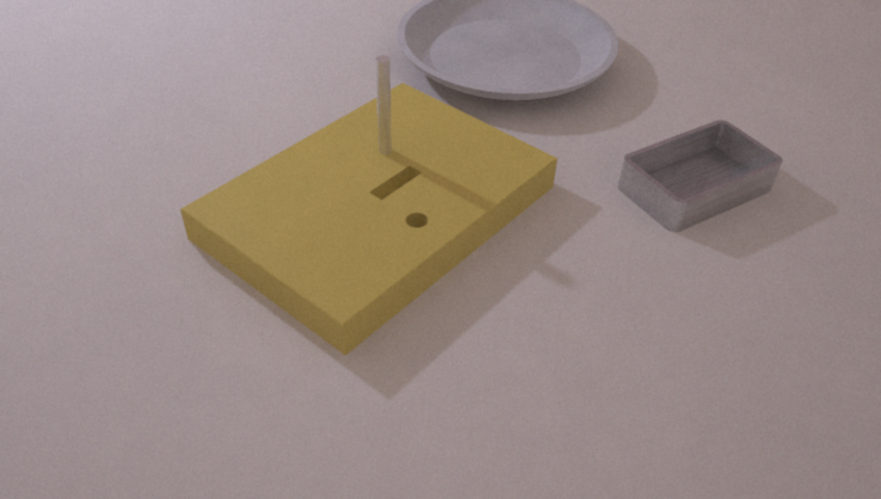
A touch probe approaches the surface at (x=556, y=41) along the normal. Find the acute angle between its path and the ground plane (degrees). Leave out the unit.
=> 90
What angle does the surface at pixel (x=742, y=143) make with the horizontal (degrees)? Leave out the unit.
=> 90
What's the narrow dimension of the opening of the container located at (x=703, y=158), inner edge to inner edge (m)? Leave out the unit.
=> 0.04
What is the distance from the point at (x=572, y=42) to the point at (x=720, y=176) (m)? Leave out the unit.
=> 0.15
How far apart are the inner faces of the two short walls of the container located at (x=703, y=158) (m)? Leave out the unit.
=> 0.06
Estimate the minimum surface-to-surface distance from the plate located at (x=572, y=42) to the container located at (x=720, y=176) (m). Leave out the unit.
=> 0.06
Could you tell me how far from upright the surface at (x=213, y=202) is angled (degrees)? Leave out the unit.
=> 90
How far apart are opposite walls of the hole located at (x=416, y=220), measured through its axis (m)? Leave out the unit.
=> 0.01
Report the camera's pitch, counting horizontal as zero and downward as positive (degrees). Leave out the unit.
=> 43
